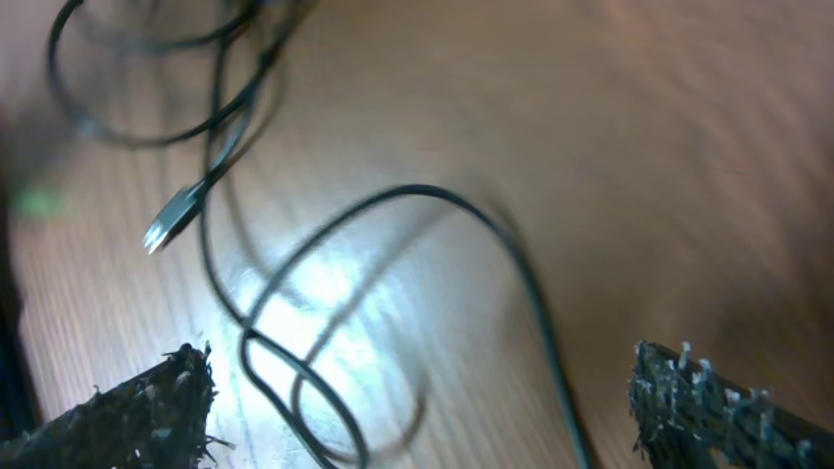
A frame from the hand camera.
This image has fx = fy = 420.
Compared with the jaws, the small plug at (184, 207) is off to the left.
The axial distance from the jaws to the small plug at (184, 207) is 15.8 centimetres.
